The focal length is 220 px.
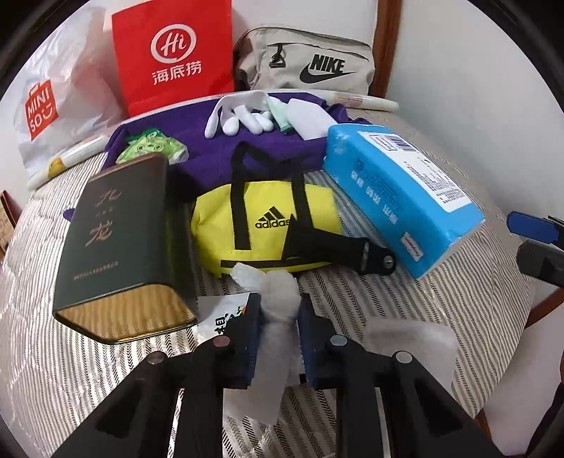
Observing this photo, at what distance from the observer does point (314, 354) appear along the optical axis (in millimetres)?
74

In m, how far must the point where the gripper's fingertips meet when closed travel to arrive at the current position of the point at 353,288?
0.06

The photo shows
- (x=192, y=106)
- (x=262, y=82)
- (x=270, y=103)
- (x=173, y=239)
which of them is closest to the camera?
(x=173, y=239)

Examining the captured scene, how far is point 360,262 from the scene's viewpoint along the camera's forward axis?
0.15 metres

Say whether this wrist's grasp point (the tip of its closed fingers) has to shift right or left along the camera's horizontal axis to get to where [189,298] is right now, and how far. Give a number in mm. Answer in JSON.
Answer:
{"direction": "left", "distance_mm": 49}

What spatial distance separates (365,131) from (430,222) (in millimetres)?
114

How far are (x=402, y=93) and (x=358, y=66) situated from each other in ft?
0.83

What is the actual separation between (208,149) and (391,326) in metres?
0.26

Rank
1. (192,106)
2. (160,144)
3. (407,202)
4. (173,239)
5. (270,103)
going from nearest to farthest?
(173,239), (407,202), (160,144), (270,103), (192,106)

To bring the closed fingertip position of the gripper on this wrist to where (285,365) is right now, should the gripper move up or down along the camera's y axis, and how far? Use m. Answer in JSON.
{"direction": "down", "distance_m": 0.031}

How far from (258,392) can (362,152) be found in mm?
189

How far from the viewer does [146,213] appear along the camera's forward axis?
99mm

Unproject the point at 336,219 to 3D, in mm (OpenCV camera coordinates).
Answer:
(42, -18, 154)

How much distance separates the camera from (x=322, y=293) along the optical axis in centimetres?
14.5

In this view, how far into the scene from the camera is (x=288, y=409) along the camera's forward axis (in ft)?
0.33

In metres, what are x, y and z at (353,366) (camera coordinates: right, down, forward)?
(0.025, 0.042, 0.063)

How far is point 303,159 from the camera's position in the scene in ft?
0.67

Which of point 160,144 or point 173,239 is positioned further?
point 160,144

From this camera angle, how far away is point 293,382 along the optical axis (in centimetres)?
10.7

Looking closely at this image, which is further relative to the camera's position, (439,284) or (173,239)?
(439,284)

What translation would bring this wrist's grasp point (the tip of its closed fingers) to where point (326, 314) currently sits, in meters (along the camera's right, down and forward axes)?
(0.032, 0.011, 0.005)

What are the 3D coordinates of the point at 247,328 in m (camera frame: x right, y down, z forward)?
(-0.013, 0.036, 0.088)

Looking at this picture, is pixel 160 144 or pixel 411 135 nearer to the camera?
pixel 160 144

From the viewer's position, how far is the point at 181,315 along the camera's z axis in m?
0.11

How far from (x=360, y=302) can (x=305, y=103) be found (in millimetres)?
252

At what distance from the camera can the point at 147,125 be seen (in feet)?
0.85
